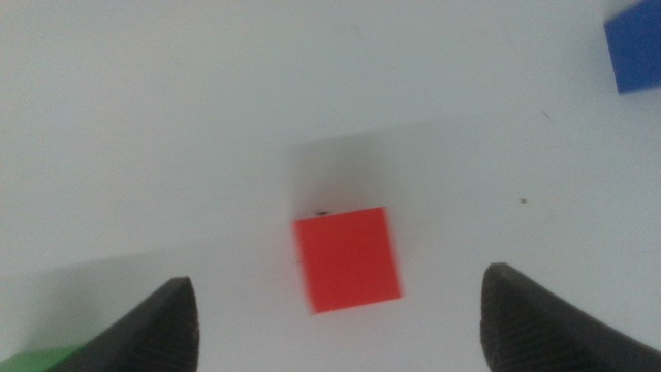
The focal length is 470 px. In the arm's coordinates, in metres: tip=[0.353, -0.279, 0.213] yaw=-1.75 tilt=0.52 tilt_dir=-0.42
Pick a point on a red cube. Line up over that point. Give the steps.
Red cube: at (345, 247)
Going straight down, the gripper lands at: (311, 272)
Error right in the image ≈ 0.018 m
Error up in the image ≈ 0.011 m
Image right, in the arm's axes = (cos(yaw), sin(yaw)) = (cos(-1.75), sin(-1.75)) = (-0.178, -0.984)
Image up, in the arm's axes = (-sin(yaw), cos(yaw)) = (0.984, -0.178)
Move = error right × image right + error up × image up = 0.018 × (-0.178, -0.984) + 0.011 × (0.984, -0.178) = (0.008, -0.020) m
Target = tip + move = (0.353, -0.279) + (0.008, -0.020) = (0.361, -0.299) m
Length of the move = √(0.008² + (-0.020)²) = 0.022 m
Lined up before moving (within 0.02 m)? 0.022 ≥ 0.02, so no
